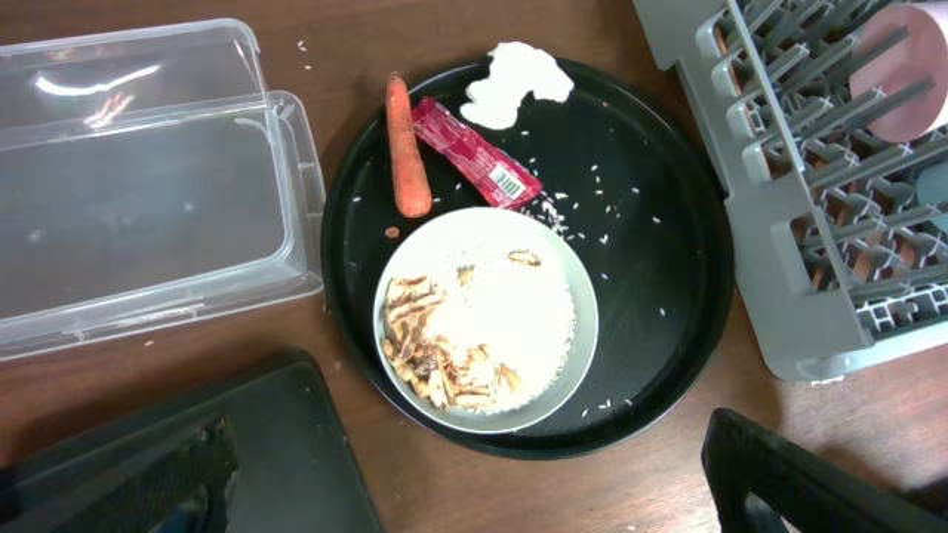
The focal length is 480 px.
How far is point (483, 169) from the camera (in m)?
0.431
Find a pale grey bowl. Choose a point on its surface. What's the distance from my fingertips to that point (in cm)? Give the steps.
Where the fingertips would meet: at (470, 438), depth ≈ 9.5 cm
Pale grey bowl: at (462, 228), depth ≈ 41.6 cm
Forward = object depth - fingertip depth = 41.6 - 9.5 = 32.1 cm
Right of the fingertips ≈ -1.0 cm
Down from the fingertips ≈ -6.7 cm
Total distance = sqrt(forward^2 + right^2 + down^2) = sqrt(32.1^2 + (-1.0)^2 + (-6.7)^2) = 32.8 cm
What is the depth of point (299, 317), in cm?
40.1
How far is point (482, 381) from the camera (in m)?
0.394
